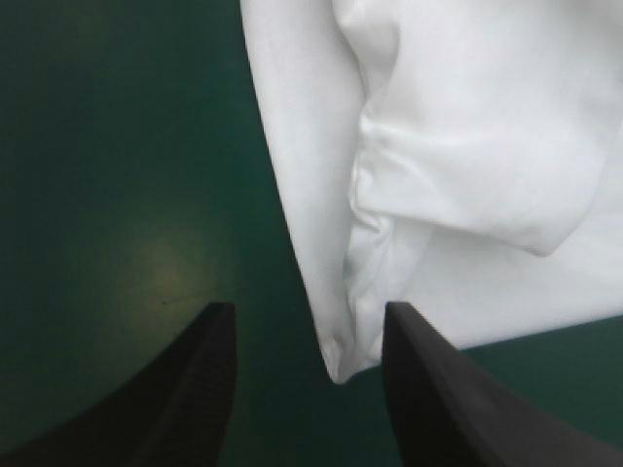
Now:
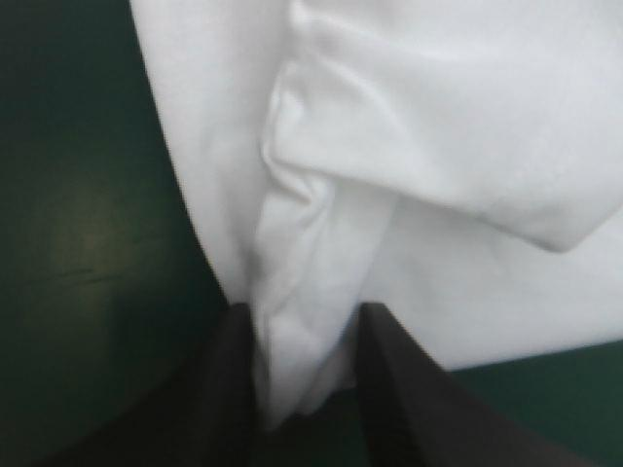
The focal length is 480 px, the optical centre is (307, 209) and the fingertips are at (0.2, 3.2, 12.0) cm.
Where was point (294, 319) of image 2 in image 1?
[371, 301]
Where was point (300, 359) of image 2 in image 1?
[374, 326]
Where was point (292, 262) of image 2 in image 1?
[369, 265]
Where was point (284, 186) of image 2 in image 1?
[364, 222]
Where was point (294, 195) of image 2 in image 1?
[370, 227]
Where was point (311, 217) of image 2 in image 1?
[380, 239]
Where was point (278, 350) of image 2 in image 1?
[361, 319]
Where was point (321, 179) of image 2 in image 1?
[385, 218]
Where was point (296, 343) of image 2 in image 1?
[372, 316]
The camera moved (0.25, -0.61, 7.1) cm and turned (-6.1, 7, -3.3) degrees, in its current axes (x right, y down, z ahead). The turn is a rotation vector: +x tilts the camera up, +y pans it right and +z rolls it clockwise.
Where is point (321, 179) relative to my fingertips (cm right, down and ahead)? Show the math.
Same point in image 1: (385, 218)
Lens distortion: small
Corrected for the turn = (385, 218) rotated by (6.1, -7, 3.3) degrees = (327, 170)
Parallax in y = 170 - 179 = -9 px, too small to triangulate
Depth by eye ≈ 10.3 cm
Right of the camera = (x - centre x) * depth / focal length = (321 - 307) * 10.3 / 480 = 0.3 cm
Down from the camera = (y - centre y) * depth / focal length = (179 - 209) * 10.3 / 480 = -0.6 cm
Offset = (right, down, depth) - fingertips = (0.3, -0.6, 10.3) - (0.2, 3.2, 12.0) = (0.1, -3.8, -1.7) cm
Is that point where the fingertips would close? no
